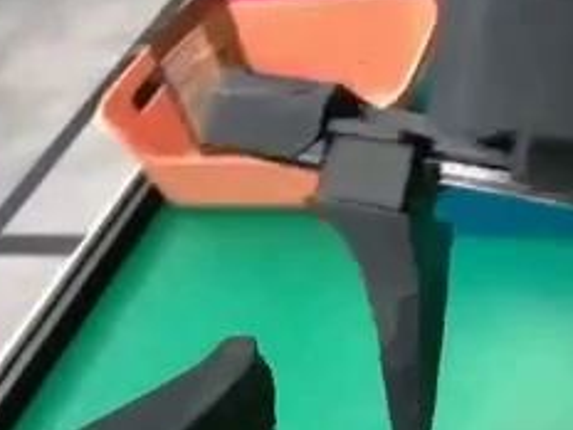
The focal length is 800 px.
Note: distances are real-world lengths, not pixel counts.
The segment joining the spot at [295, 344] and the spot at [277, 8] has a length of 26.0 cm.
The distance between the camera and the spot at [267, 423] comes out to 10.2 cm.
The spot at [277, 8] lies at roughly 59.0 cm from the camera.
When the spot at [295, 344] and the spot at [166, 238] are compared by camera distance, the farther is the spot at [166, 238].
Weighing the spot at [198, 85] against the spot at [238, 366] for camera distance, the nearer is the spot at [238, 366].
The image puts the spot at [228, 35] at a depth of 54.6 cm.
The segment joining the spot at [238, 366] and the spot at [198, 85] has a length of 45.0 cm.
